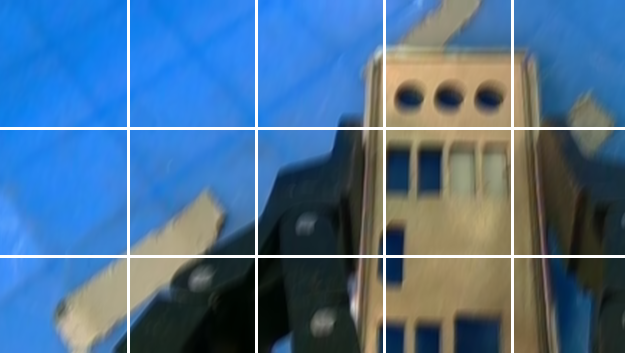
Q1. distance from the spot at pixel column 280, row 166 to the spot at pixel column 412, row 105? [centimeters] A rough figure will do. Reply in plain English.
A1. About 4 centimeters apart.

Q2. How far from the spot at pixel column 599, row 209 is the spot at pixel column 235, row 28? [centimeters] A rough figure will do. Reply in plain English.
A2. Close to 12 centimeters.

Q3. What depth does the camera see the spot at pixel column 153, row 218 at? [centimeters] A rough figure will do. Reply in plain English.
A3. About 18 centimeters.

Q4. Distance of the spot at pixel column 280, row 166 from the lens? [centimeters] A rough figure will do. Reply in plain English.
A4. Close to 18 centimeters.

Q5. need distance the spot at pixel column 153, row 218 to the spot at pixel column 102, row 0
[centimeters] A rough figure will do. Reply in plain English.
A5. ~8 centimeters

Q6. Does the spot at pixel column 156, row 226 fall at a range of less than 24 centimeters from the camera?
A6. Yep

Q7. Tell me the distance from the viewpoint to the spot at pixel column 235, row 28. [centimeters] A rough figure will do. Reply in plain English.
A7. 20 centimeters, roughly.

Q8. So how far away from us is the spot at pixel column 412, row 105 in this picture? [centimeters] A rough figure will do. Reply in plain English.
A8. 18 centimeters, roughly.

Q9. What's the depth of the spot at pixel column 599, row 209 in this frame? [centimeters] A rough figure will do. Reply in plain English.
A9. I'd estimate 12 centimeters.

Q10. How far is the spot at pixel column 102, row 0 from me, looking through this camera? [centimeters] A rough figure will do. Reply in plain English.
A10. I'd estimate 21 centimeters.

